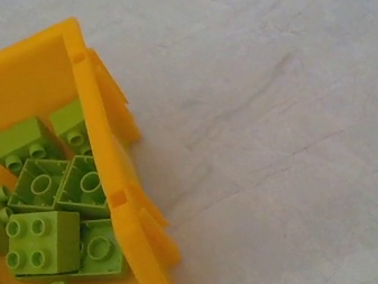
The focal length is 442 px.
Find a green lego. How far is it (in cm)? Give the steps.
Position in the image: (50, 223)
Opposite edges: (9, 245), (80, 242)
Span in the image = √((80 - 9)² + (245 - 242)²) = 71 px
Actual span ≈ 3.6 cm
Depth = focal length · actual span / span in the image = 442 · 3.6 / 71 = 22.4 cm
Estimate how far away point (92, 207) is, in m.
0.241
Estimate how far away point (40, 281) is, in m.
0.251
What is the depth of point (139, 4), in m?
0.357
